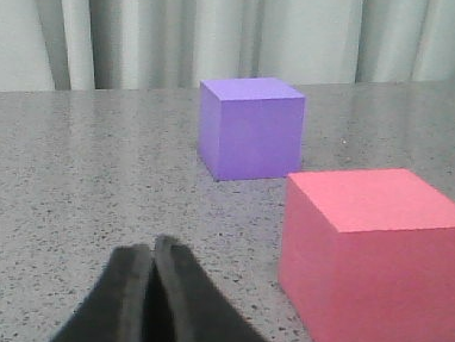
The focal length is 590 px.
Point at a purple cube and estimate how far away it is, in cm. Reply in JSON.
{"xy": [250, 116], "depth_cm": 40.4}
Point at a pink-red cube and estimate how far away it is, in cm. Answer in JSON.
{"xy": [380, 252], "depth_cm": 23.2}
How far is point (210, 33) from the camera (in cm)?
65.5
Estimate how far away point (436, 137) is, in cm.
51.5
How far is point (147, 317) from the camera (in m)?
0.10
